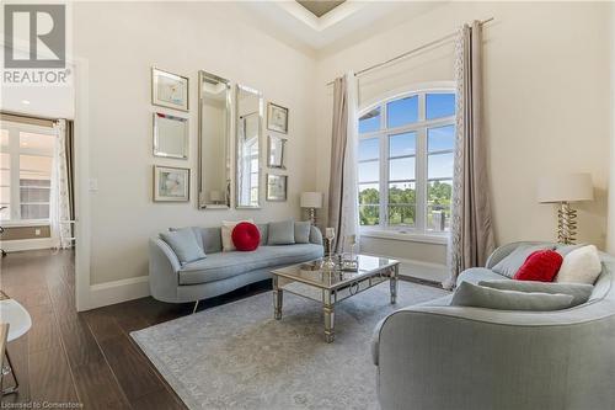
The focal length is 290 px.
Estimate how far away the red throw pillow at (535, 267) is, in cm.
188.3
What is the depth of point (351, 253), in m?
2.850
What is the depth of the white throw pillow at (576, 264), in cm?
165.6
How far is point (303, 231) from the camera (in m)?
4.189
